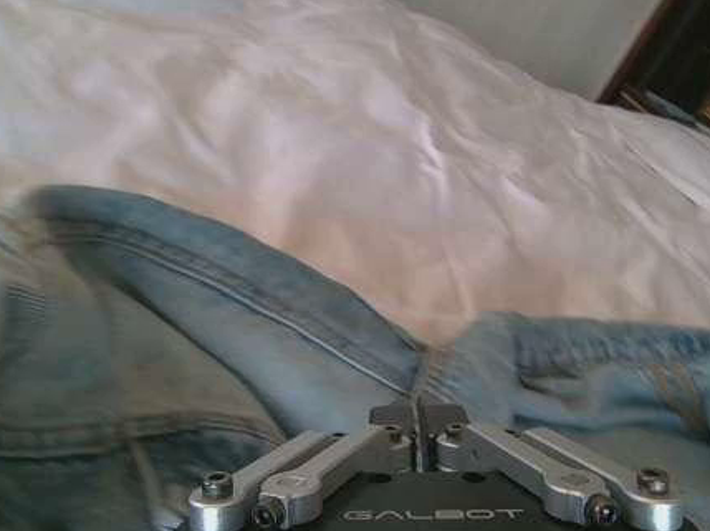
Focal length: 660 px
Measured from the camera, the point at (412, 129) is 28 in away.
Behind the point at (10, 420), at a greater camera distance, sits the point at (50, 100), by 10 in.
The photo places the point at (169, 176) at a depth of 18 in.
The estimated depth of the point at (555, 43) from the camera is 137 in.
